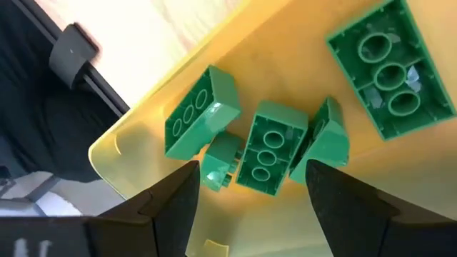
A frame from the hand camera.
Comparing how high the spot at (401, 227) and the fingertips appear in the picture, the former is lower.
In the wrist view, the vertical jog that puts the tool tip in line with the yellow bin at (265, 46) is 2 inches up.
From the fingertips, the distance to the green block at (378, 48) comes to 3 inches.
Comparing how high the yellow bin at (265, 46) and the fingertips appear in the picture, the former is higher.
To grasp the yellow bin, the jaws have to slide right.
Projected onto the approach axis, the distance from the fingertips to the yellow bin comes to 2 inches.
